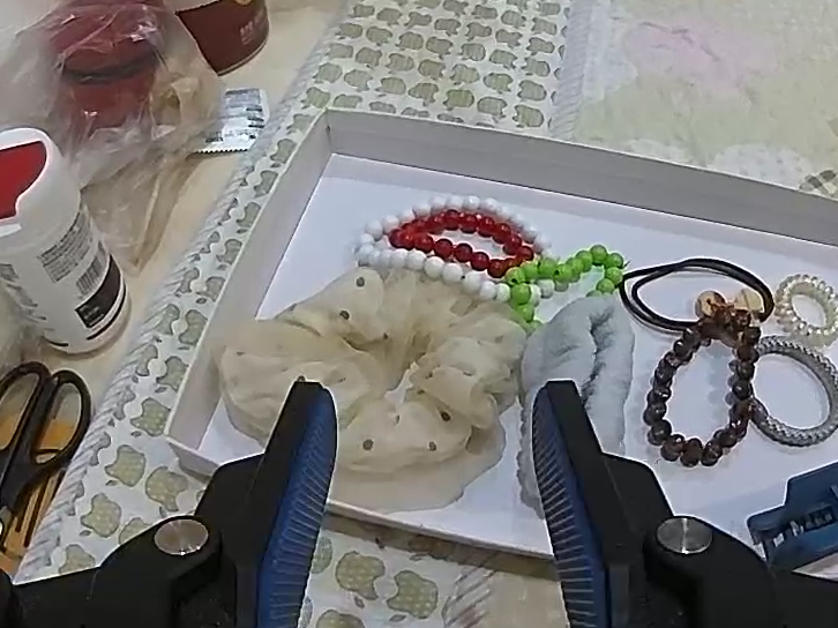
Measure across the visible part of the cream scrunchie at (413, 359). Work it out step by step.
Real span ≈ 12.1 cm
Edges: (220, 354), (500, 414)
Span in pixels = √((500 − 220)² + (414 − 354)²) = 286 px
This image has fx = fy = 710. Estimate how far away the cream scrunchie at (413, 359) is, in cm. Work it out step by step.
Depth = focal length × real span ÷ span in pixels = 710 × 12.1 ÷ 286 = 30.0 cm
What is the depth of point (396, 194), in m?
0.390
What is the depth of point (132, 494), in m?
0.270
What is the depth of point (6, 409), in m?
0.293
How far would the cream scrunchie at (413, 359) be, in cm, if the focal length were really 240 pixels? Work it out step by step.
Depth = focal length × real span ÷ span in pixels = 240 × 12.1 ÷ 286 = 10.2 cm
